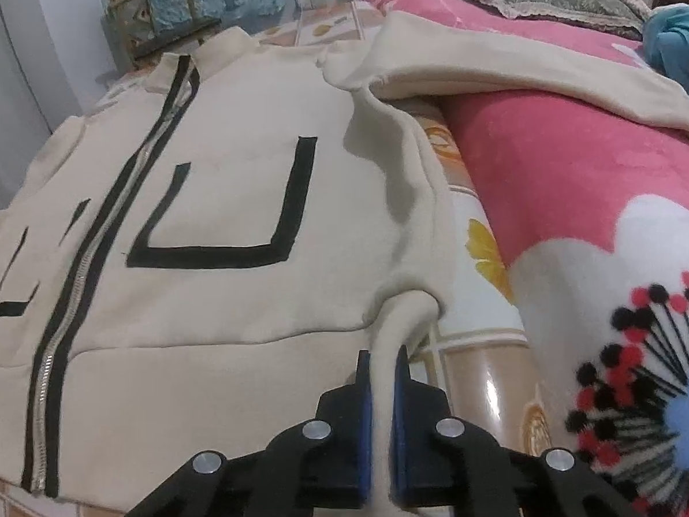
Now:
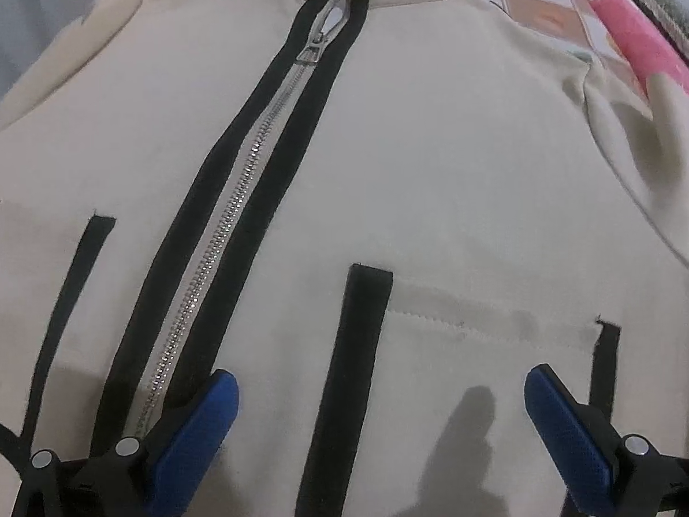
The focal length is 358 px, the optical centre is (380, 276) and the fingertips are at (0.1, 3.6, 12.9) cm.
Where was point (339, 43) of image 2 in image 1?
[185, 104]
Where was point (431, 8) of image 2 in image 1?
[231, 67]
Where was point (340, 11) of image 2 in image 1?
[188, 91]
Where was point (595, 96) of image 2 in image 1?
[331, 57]
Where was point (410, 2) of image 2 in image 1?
[220, 69]
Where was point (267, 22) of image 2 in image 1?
[150, 111]
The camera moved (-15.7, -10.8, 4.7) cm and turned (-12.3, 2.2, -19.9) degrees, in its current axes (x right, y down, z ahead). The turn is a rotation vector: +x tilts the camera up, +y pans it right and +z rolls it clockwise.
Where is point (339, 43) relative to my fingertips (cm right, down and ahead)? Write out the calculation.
Same point in image 1: (185, 104)
Lens distortion: too large to triangulate
Depth ≈ 19.2 cm
Right of the camera ≈ -2.6 cm
Down from the camera ≈ -14.9 cm
Offset = (right, down, depth) − fingertips = (-2.6, -14.9, 19.2) − (0.1, 3.6, 12.9) = (-2.7, -18.5, 6.3) cm
Is that point where the fingertips would close? no
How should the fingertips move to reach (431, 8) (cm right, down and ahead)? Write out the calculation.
Same point in image 1: (231, 67)
Lens distortion: too large to triangulate
Depth ≈ 20.8 cm
Right of the camera ≈ 3.8 cm
Down from the camera ≈ -19.8 cm
Offset = (right, down, depth) − fingertips = (3.8, -19.8, 20.8) − (0.1, 3.6, 12.9) = (3.7, -23.4, 7.9) cm
Is that point where the fingertips would close? no
